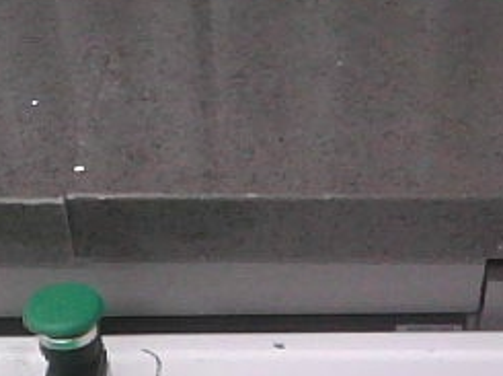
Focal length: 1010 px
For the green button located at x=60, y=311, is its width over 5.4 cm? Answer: no
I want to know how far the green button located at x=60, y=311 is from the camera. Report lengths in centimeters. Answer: 47.9 cm
